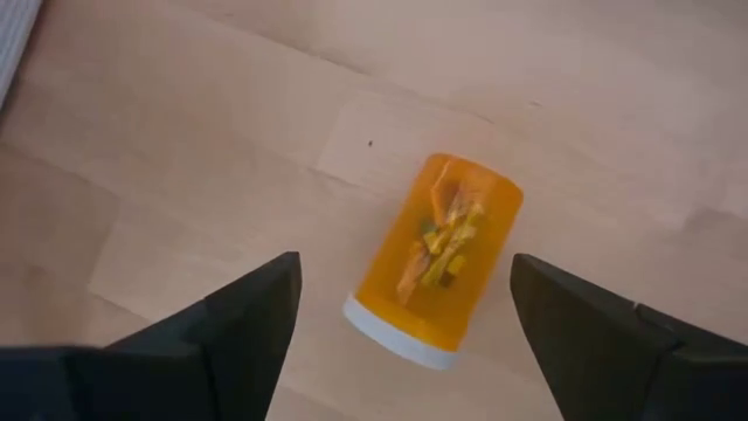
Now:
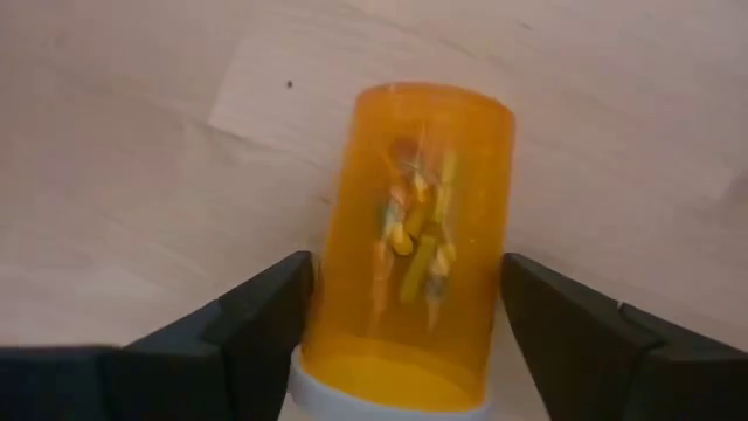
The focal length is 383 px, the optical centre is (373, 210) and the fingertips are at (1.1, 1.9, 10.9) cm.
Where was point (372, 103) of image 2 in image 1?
[434, 163]
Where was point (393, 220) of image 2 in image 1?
[432, 231]
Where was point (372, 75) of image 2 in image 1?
[427, 139]
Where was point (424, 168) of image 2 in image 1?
[458, 206]
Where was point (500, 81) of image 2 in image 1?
[517, 143]
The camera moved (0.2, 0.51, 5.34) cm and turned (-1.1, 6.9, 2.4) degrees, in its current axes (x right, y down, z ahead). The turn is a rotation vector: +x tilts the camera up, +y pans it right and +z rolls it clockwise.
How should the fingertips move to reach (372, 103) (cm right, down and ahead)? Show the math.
Same point in image 1: (434, 163)
Lens distortion: small
Corrected for the turn = (434, 163) rotated by (1.1, -6.9, -2.4) degrees = (385, 155)
Shift in y = 155 - 103 = 52 px
Pixels from centre = 155 - 210 = -55 px
Depth = (focal length * move down - pixels from centre * move ahead) / shift = (383 * 0.51 - (-55) * 5.34) / 52 = (195.33 - (-293.7)) / 52 = 489.03 / 52 = 9.4 cm
Right of the camera = (x - centre x) * depth / focal length = (372 - 373) * 9.4 / 383 = 0.0 cm
Down from the camera = (y - centre y) * depth / focal length = (103 - 210) * 9.4 / 383 = -2.6 cm
From the fingertips = (right, down, depth) - fingertips = (0.0, -2.6, 9.4) - (1.1, 1.9, 10.9) = (-1.1, -4.5, -1.5) cm
Would closing now pinch that exact spot? no
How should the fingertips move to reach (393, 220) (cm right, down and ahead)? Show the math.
Same point in image 1: (432, 231)
Lens distortion: small
Corrected for the turn = (432, 231) rotated by (1.1, -6.9, -2.4) degrees = (386, 222)
Shift in x = 386 - 393 = -7 px, too small to triangulate
Depth by eye ~ 9.0 cm
Right of the camera = (x - centre x) * depth / focal length = (393 - 373) * 9.0 / 383 = 0.5 cm
Down from the camera = (y - centre y) * depth / focal length = (220 - 210) * 9.0 / 383 = 0.2 cm
From the fingertips = (right, down, depth) - fingertips = (0.5, 0.2, 9.0) - (1.1, 1.9, 10.9) = (-0.6, -1.7, -1.9) cm
Would closing now pinch that exact spot? no
